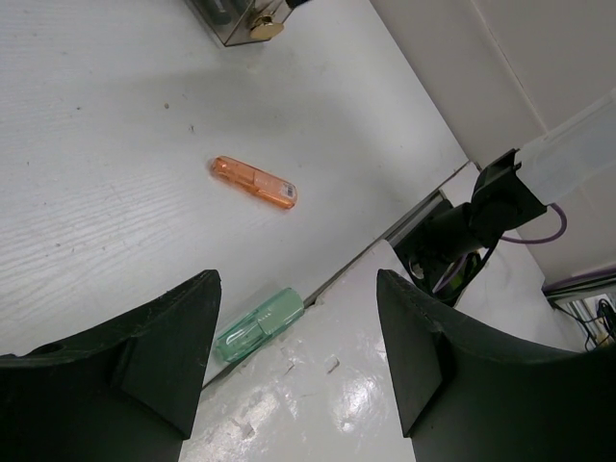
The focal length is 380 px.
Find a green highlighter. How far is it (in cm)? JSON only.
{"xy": [264, 322], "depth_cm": 28.8}
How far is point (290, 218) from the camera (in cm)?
36.3
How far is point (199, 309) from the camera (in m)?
0.123
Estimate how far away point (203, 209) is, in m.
0.305
